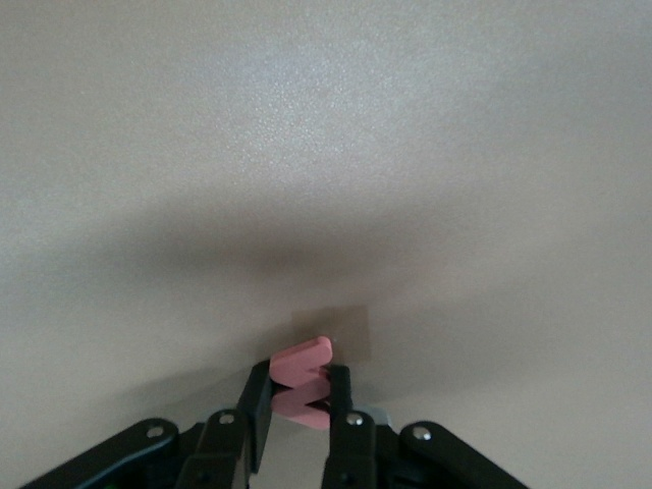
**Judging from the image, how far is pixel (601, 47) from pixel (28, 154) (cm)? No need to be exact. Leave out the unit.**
21

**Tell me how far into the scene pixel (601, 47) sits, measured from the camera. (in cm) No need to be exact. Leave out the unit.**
14

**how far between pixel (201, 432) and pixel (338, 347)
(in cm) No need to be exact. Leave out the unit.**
6

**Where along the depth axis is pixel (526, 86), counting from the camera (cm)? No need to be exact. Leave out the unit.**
14

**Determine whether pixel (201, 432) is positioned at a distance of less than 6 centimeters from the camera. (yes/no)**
No

